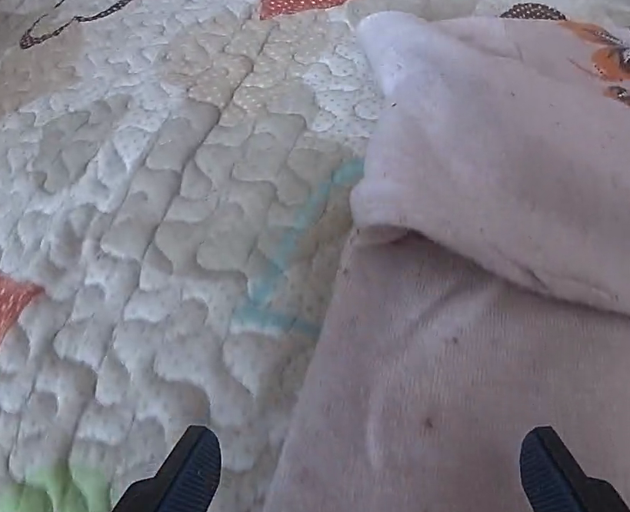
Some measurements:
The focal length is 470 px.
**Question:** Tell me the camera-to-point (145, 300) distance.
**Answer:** 0.167m

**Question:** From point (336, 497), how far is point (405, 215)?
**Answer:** 0.091m

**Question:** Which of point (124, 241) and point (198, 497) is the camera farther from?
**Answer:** point (124, 241)

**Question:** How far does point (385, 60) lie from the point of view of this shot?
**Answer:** 0.210m

